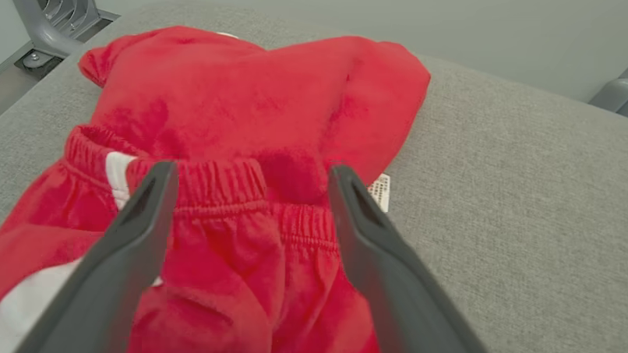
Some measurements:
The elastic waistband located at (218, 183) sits 105 millimeters from the camera.
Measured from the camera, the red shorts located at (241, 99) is 170 millimeters away.
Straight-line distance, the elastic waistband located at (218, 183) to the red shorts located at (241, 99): 75 millimeters.
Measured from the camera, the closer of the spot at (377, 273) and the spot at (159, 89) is the spot at (377, 273).
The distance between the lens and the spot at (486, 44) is 598 millimeters.
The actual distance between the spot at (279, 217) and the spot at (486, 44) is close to 557 millimeters.
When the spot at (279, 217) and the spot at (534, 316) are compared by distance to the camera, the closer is the spot at (279, 217).
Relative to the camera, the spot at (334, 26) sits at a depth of 621 millimeters.
